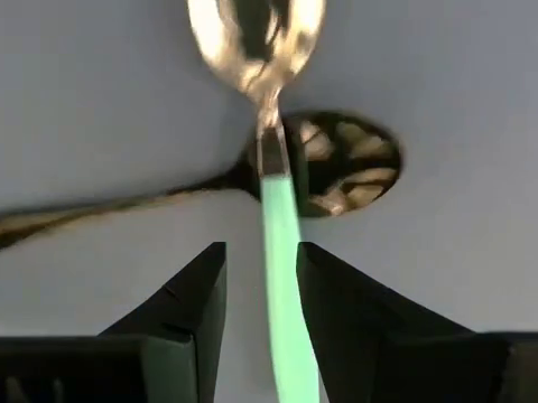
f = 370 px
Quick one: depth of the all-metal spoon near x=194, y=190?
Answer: 13.6 cm or so.
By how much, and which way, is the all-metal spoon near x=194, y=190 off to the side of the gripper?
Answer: For the all-metal spoon near x=194, y=190: 2.7 cm to the left.
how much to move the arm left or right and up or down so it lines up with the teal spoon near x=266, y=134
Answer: Needs 0.1 cm to the left and 3.4 cm up to point at the teal spoon near x=266, y=134.
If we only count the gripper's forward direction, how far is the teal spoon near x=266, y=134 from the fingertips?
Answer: It's 2.4 cm.
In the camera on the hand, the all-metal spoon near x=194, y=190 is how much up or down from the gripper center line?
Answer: It's 1.2 cm up.
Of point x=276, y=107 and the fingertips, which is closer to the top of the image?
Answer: Point x=276, y=107 is nearer the top of the image than the fingertips.
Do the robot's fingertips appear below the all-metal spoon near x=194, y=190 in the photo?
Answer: Yes.
